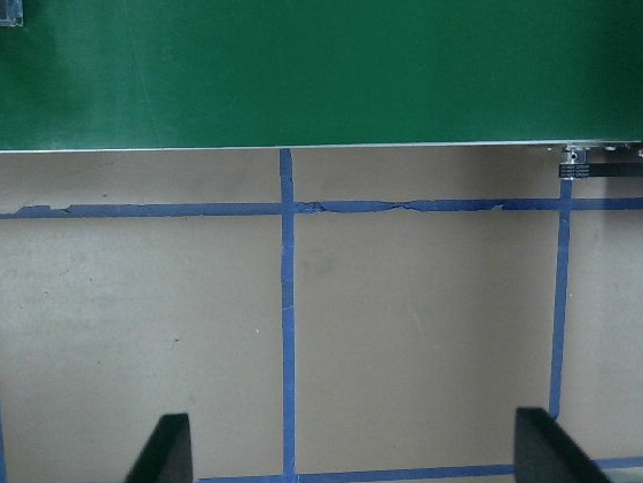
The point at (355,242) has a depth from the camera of 44.6 centimetres.
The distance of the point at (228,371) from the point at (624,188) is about 37.1 centimetres.
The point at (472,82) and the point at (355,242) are 15.7 centimetres apart.
